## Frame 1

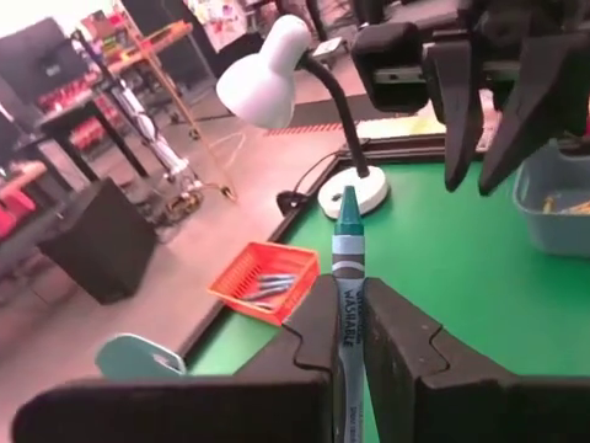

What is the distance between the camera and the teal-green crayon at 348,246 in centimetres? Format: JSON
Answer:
{"estimate_cm": 10.2}
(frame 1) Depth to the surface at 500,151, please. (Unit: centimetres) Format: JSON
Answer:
{"estimate_cm": 18.7}
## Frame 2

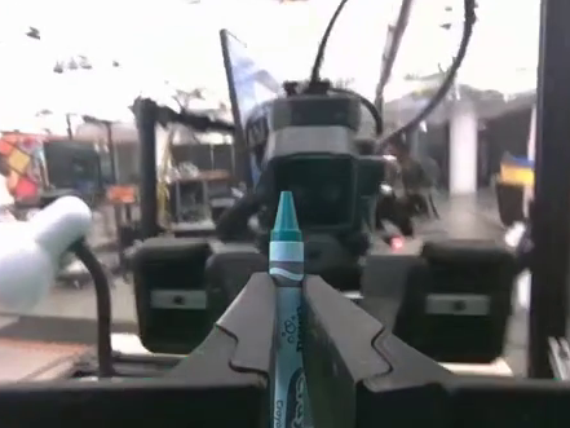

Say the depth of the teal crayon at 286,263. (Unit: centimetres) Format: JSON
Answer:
{"estimate_cm": 10.3}
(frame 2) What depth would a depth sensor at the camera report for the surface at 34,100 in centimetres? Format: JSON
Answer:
{"estimate_cm": 418.2}
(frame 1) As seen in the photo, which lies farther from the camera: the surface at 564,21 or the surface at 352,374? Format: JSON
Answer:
{"estimate": "surface at 564,21"}
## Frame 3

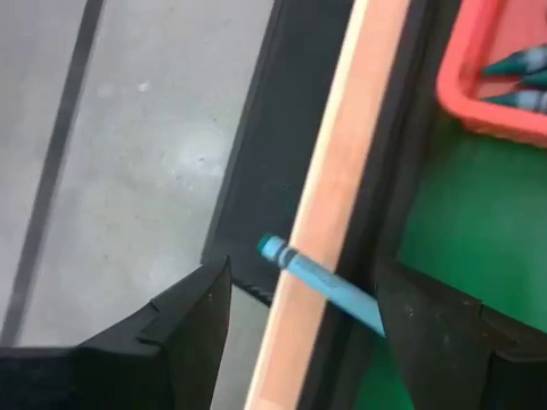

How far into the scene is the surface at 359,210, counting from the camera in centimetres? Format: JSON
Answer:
{"estimate_cm": 13.9}
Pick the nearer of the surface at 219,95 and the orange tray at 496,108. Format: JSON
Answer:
{"estimate": "orange tray at 496,108"}
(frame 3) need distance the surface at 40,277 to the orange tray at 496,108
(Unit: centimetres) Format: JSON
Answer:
{"estimate_cm": 148.5}
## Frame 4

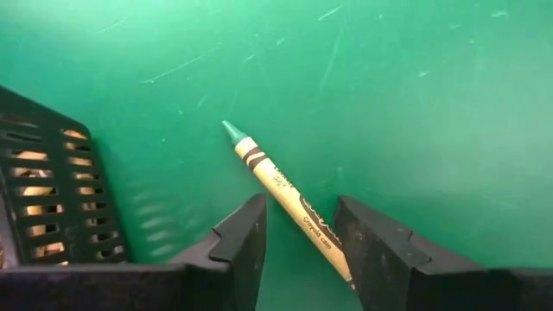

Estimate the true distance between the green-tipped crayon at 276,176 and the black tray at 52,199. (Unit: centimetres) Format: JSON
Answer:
{"estimate_cm": 8.2}
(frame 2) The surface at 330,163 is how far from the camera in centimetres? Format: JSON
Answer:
{"estimate_cm": 21.4}
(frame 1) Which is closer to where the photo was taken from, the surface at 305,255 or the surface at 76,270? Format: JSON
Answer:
{"estimate": "surface at 305,255"}
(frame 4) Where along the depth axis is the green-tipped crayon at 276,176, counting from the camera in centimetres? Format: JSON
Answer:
{"estimate_cm": 10.7}
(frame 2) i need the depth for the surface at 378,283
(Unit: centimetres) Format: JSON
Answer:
{"estimate_cm": 19.5}
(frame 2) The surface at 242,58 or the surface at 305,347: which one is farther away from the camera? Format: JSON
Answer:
{"estimate": "surface at 242,58"}
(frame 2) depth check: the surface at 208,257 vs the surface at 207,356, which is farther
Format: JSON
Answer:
{"estimate": "surface at 208,257"}
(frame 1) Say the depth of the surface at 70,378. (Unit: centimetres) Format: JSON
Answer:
{"estimate_cm": 219.3}
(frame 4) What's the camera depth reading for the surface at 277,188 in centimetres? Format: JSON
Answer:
{"estimate_cm": 10.6}
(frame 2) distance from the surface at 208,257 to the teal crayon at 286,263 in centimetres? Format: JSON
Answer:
{"estimate_cm": 11.4}
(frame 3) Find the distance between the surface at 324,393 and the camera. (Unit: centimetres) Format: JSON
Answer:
{"estimate_cm": 14.1}
